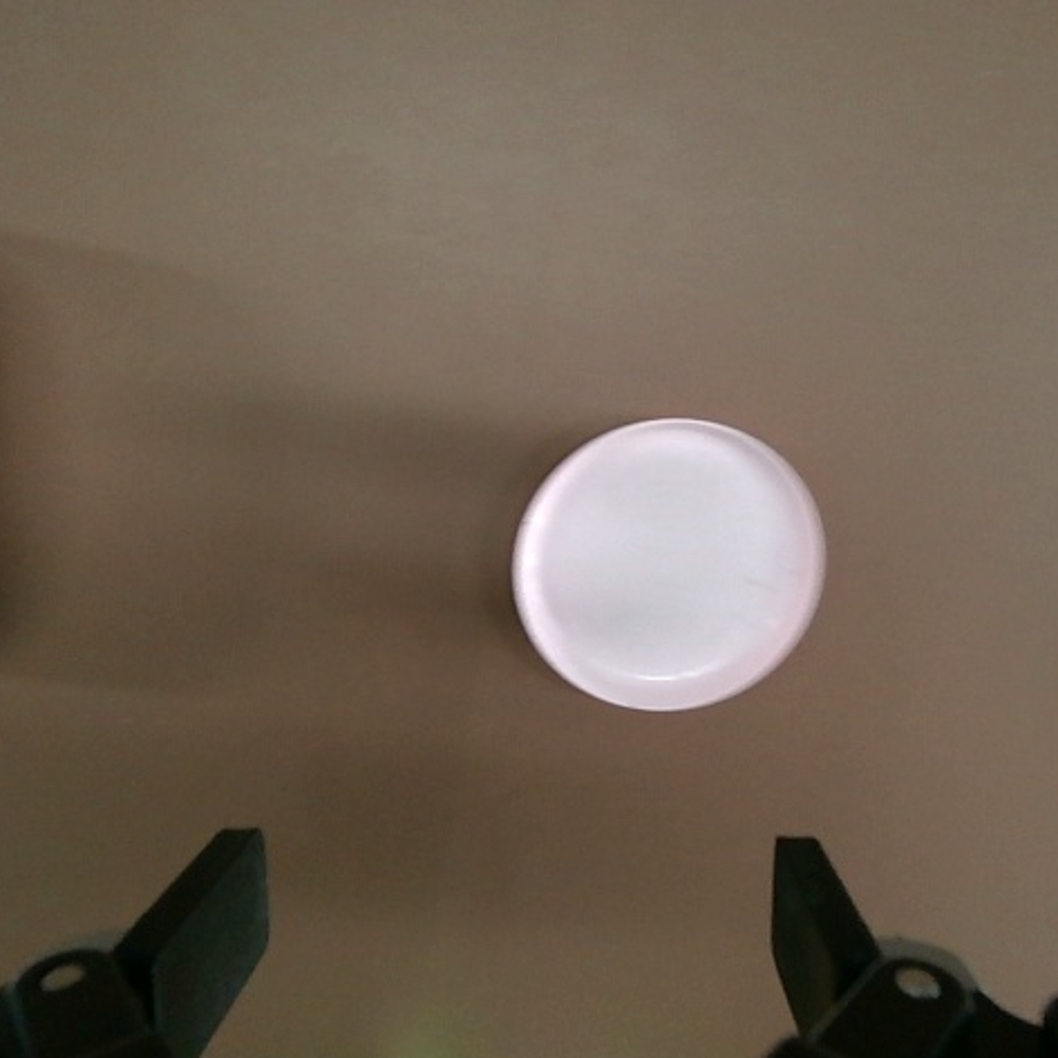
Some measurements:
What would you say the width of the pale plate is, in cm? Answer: ~19.2 centimeters
